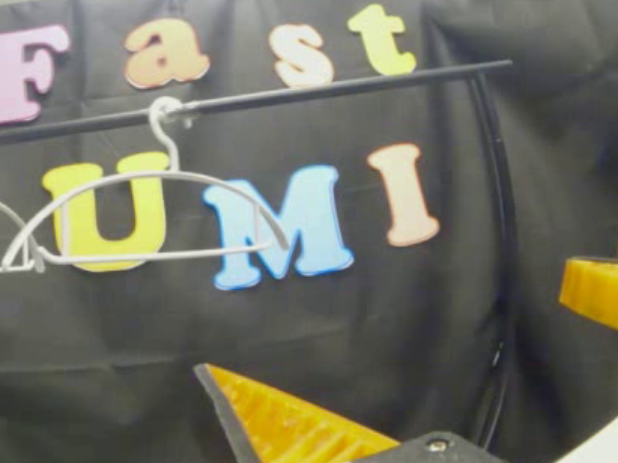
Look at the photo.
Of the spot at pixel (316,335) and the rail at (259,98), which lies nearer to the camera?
Going with the rail at (259,98).
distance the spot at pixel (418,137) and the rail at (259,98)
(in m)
About 0.869 meters apart.
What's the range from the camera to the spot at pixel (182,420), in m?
I'd say 1.094 meters.
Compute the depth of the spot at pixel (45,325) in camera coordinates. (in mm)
It's about 1002 millimeters away.
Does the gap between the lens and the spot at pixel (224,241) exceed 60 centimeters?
yes
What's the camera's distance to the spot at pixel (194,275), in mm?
Roughly 1160 millimeters.
